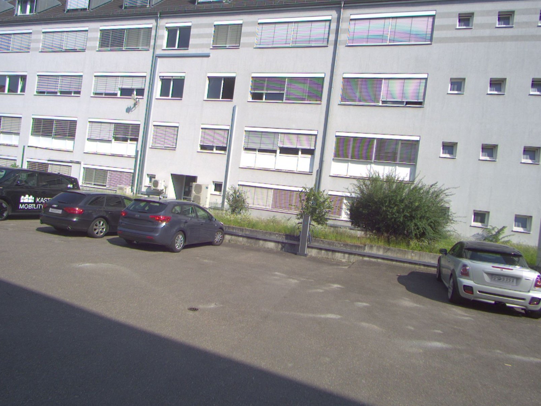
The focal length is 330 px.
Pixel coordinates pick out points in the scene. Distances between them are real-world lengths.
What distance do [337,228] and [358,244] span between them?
81.8 inches

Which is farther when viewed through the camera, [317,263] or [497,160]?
[497,160]

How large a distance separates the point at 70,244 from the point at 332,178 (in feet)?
42.6

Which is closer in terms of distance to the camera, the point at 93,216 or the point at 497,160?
the point at 93,216

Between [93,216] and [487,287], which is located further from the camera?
[93,216]

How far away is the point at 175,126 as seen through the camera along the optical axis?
20903 mm

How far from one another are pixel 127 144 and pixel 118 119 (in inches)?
68.5

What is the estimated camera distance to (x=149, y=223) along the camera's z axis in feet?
29.6

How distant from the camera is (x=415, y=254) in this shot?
1175cm

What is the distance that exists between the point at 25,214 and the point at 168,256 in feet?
24.5

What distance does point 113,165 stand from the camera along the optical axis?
72.0 feet

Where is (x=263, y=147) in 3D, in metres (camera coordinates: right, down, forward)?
(-0.42, -3.10, 19.30)

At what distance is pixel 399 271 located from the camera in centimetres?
1064

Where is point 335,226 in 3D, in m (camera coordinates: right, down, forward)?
(2.85, 1.02, 14.74)

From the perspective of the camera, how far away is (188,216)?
33.4ft

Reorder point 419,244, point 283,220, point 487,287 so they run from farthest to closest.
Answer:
point 283,220
point 419,244
point 487,287

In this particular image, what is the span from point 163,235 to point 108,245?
1767 mm

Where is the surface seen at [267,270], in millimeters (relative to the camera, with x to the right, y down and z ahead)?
(-90, 1695, 8620)

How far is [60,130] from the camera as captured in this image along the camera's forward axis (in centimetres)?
2669

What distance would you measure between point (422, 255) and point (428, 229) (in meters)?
0.97

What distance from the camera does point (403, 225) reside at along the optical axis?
1231 centimetres

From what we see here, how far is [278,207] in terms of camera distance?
18819 mm

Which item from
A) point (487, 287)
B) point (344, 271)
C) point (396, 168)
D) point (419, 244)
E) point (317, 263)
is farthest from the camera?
point (396, 168)
